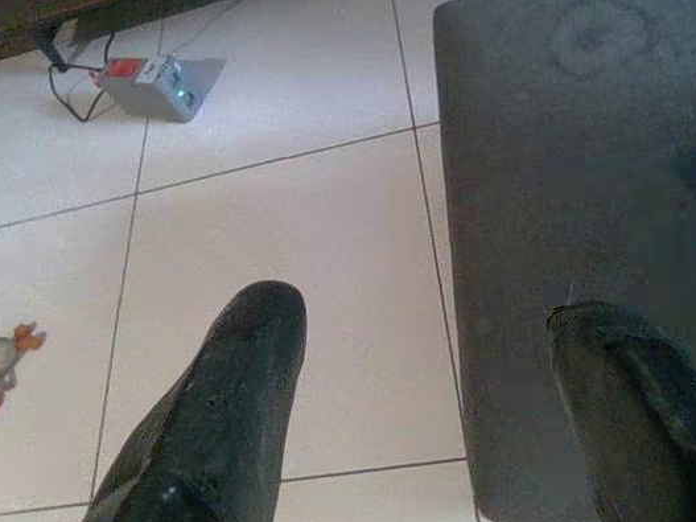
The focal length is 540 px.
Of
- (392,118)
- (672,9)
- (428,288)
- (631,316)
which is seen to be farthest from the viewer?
(392,118)

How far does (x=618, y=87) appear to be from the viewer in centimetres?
44.4

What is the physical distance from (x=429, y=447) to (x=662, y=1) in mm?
593

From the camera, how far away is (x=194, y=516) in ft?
0.187

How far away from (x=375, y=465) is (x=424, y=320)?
0.225 metres

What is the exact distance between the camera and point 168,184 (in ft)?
3.620

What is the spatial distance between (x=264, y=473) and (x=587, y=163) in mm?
421

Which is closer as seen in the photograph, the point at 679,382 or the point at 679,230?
the point at 679,382

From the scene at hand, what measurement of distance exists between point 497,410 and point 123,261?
2.837 feet

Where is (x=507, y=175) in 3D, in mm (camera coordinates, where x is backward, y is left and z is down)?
(-448, -136, -74)

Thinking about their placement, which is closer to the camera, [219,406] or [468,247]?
[219,406]

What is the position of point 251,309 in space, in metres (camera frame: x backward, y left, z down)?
(-0.088, 0.016, 0.008)

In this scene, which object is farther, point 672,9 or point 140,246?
point 140,246

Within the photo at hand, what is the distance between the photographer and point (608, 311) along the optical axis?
0.086m

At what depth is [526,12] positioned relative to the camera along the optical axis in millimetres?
523

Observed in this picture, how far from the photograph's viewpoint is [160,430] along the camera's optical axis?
63 millimetres

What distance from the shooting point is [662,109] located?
0.421 metres

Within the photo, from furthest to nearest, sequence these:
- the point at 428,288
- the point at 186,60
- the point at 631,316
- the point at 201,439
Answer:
the point at 186,60, the point at 428,288, the point at 631,316, the point at 201,439

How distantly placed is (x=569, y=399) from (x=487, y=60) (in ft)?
1.590

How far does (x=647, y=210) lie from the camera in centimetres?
39.0

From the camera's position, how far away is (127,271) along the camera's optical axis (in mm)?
1030

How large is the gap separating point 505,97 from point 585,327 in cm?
44.3

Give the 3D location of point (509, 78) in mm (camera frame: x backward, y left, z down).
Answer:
(-491, -151, -171)
